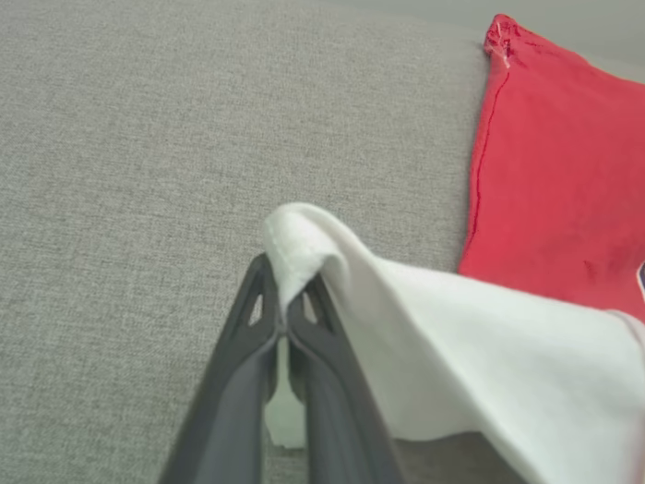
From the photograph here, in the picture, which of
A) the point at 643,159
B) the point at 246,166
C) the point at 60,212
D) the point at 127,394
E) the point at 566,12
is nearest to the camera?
the point at 127,394

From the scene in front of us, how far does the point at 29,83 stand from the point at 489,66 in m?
0.294

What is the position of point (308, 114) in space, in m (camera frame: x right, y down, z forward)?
(-0.008, -0.068, 0.237)

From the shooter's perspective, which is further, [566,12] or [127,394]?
[566,12]

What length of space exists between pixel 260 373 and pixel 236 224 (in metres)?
0.112

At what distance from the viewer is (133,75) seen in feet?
0.754

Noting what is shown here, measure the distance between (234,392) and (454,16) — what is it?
680mm

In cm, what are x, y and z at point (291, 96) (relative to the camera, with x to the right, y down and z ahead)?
(-1.7, -8.0, 24.4)

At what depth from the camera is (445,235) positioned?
0.201m

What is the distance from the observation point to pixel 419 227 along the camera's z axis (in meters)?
0.200

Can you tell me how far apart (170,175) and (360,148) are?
9.5 cm

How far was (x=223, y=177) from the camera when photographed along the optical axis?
0.634 feet

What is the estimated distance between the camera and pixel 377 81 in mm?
275

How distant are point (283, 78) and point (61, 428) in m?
0.206

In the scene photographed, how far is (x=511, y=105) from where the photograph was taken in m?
0.278

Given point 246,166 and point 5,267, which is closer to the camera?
point 5,267

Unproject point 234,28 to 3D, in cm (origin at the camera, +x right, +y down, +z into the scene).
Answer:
(-5.8, -14.2, 29.0)

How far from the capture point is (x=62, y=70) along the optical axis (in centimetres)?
22.0

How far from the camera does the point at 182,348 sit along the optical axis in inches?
5.64

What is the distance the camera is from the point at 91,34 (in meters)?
0.250

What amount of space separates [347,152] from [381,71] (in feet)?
0.302

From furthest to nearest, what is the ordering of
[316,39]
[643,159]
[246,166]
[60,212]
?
1. [316,39]
2. [643,159]
3. [246,166]
4. [60,212]

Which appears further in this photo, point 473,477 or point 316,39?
point 316,39
